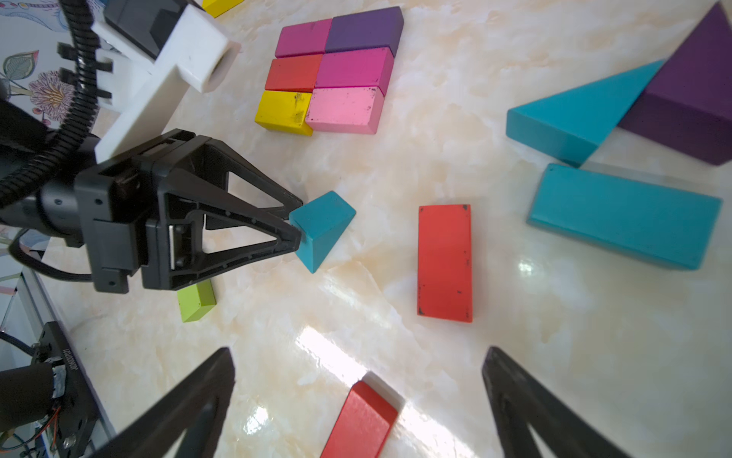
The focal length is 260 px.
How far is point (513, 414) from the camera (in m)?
0.082
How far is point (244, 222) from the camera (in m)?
0.146
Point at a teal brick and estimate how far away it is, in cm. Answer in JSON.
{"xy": [622, 217], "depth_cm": 11.6}
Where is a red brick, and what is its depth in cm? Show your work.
Location: (444, 262)
Endpoints: (418, 263), (472, 263)
Apparent span = 472 - 418 = 54 px
Real span ≈ 2.9 cm
Depth = focal length · real span / apparent span = 260 · 2.9 / 54 = 14.0 cm
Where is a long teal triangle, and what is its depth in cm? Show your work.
Location: (575, 115)
Endpoints: (581, 86), (600, 144)
Apparent span = √((600 - 581)² + (144 - 86)²) = 61 px
Real span ≈ 2.8 cm
Depth = focal length · real span / apparent span = 260 · 2.8 / 61 = 11.9 cm
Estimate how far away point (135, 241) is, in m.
0.121
